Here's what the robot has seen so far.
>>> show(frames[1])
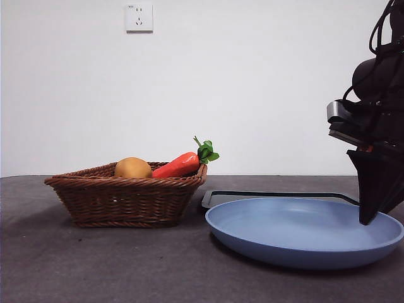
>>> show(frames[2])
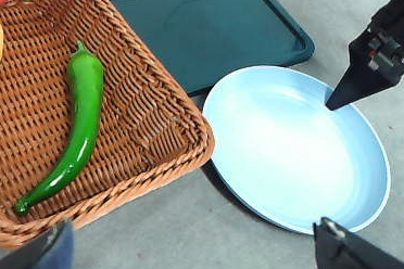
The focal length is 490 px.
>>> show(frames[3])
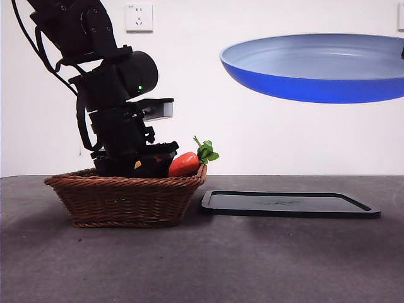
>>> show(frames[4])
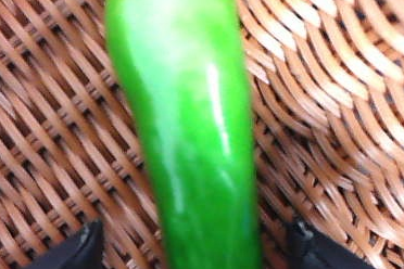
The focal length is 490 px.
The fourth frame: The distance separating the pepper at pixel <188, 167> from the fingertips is 0.9 inches.
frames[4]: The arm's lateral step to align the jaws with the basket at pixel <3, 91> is 2.2 inches left.
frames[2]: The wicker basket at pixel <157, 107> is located 12.3 inches from the end effector's fingertips.
